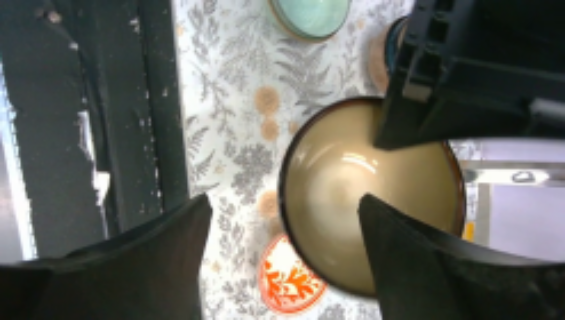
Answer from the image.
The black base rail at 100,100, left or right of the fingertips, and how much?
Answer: 196 millimetres left, approximately.
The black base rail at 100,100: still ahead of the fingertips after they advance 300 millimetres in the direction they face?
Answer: No
